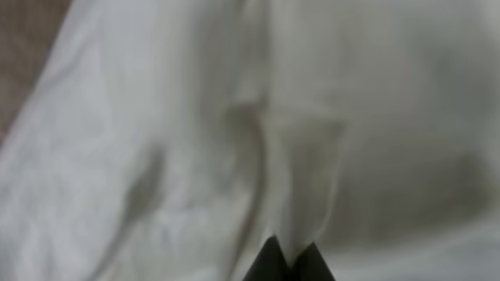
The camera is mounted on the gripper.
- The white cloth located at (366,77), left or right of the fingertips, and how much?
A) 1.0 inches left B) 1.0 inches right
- B
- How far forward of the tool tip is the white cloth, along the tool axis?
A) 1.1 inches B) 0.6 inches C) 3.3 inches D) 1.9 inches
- D
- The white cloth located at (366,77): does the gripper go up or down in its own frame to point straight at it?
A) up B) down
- A
